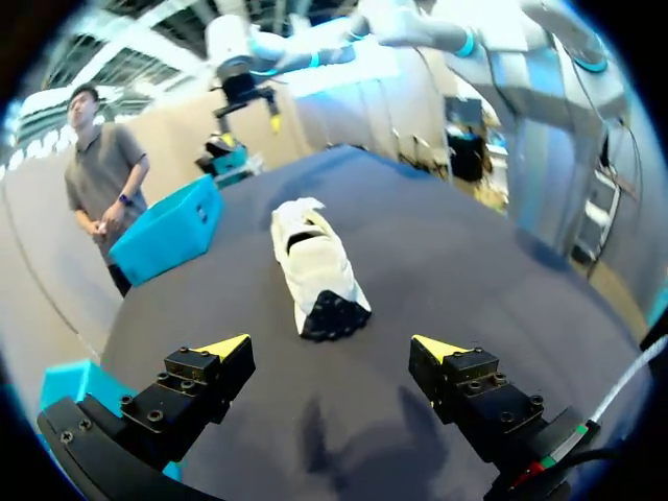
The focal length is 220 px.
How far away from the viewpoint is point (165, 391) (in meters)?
0.045

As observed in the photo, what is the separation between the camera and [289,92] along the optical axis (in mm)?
1808

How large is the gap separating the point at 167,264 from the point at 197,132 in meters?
2.358

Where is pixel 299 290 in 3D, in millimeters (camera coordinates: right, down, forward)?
(-33, 34, 216)

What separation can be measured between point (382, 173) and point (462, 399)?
666 mm

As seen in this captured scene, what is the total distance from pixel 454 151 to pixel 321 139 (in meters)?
1.472

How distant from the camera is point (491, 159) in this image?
1.470m

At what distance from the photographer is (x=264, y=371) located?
0.745 ft

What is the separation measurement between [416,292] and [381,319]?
2.44 inches

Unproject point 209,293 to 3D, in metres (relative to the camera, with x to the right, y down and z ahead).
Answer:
(-0.231, 0.071, 0.366)

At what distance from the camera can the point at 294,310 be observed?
0.288 metres

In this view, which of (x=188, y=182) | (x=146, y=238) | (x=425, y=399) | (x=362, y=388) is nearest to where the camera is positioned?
(x=425, y=399)

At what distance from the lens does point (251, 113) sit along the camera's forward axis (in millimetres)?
1910

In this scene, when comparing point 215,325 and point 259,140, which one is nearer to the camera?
point 215,325

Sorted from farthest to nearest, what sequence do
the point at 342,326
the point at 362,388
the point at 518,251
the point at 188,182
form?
the point at 188,182 > the point at 518,251 > the point at 342,326 > the point at 362,388

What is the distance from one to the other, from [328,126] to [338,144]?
0.764 ft

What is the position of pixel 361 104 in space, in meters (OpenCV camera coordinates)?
(0.311, -1.589, 1.917)

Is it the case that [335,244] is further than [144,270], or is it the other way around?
[144,270]

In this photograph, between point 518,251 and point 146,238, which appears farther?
point 146,238

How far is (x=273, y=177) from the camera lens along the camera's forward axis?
2.908ft

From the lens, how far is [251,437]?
159 millimetres

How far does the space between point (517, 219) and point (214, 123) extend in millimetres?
2759

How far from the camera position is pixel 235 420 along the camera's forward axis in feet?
0.581
